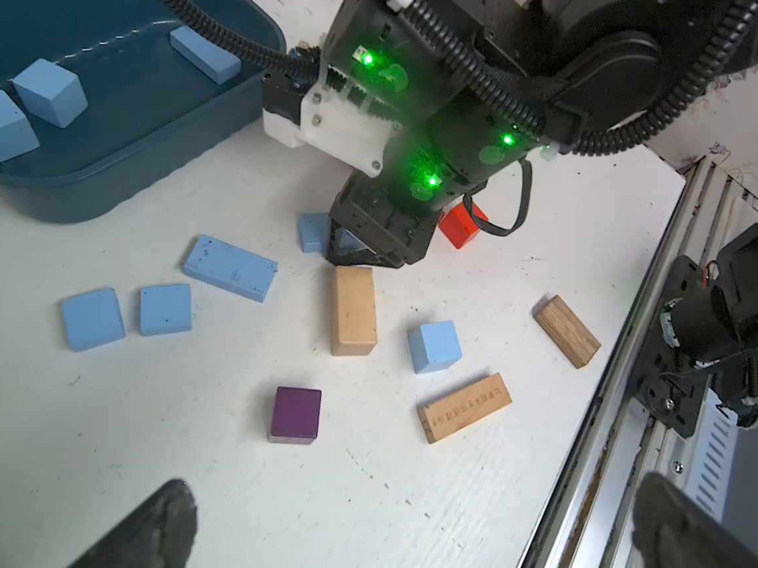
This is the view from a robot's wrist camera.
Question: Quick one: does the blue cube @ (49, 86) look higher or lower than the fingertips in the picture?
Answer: higher

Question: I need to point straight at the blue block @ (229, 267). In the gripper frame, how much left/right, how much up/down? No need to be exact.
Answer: 141 mm to the left; 76 mm down

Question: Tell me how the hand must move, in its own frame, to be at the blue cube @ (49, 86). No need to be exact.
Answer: 277 mm to the left; 38 mm up; 286 mm forward

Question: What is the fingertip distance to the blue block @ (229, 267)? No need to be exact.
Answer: 279 mm

